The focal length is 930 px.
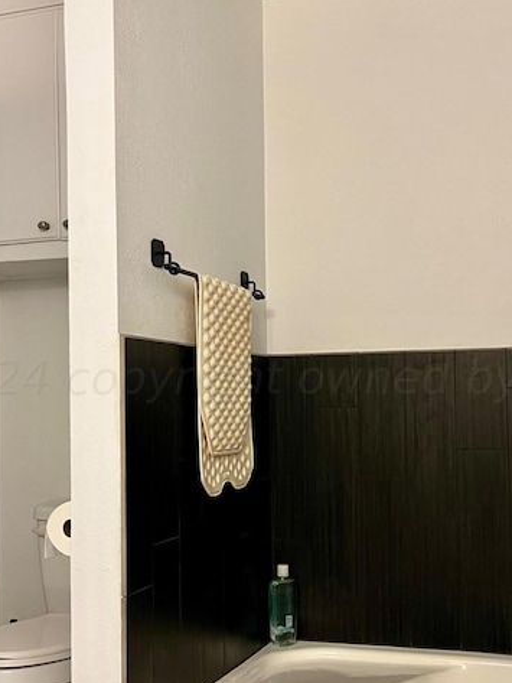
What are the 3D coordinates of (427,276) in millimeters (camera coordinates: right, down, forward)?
(525, -197, 2866)

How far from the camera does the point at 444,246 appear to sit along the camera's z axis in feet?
9.36

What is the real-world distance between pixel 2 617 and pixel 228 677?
1229 millimetres

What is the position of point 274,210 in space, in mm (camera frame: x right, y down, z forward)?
(61, -427, 3067)

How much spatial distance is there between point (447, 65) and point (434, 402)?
103 centimetres

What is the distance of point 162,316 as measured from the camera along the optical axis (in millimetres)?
2296

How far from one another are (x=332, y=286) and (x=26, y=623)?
144 centimetres

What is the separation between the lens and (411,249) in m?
2.89

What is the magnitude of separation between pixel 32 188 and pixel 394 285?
122 centimetres

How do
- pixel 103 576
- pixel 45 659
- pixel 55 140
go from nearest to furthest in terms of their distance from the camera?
pixel 103 576
pixel 45 659
pixel 55 140

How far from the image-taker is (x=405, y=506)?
2.84 meters

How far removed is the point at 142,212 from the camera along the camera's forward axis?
2.21 metres

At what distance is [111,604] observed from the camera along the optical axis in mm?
2066

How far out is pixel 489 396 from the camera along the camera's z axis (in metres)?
2.78

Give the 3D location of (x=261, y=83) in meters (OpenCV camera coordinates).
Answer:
(0.02, -0.84, 3.09)

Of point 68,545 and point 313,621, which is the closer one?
point 68,545

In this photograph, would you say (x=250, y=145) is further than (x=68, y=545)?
Yes

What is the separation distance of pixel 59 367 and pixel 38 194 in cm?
67

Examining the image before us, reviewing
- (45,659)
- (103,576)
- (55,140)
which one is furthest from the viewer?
(55,140)

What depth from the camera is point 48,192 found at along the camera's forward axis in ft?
10.1

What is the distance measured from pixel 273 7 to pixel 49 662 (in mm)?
2155

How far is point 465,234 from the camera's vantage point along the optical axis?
2836mm

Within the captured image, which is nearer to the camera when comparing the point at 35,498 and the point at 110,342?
the point at 110,342
